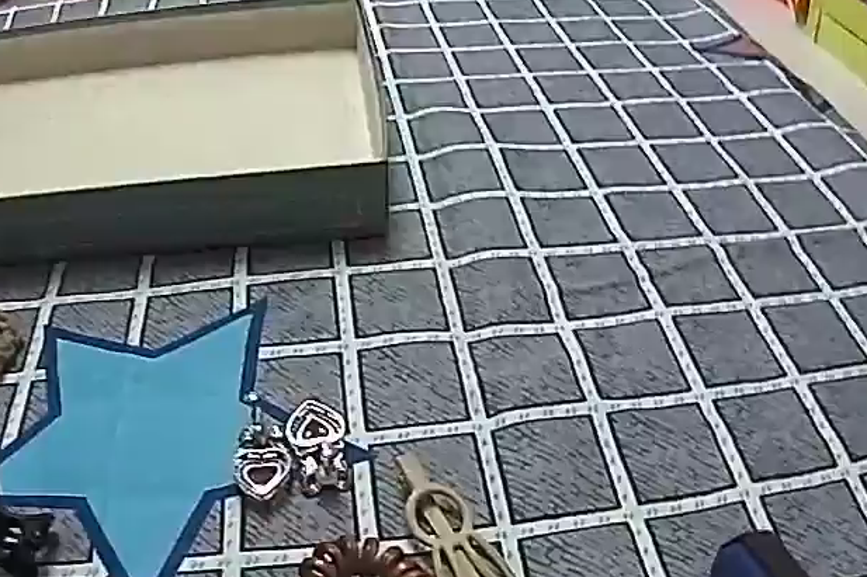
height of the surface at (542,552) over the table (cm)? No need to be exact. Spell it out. Zero centimetres
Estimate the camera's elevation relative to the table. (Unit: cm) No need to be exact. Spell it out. Twenty-one centimetres
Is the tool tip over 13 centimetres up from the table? No
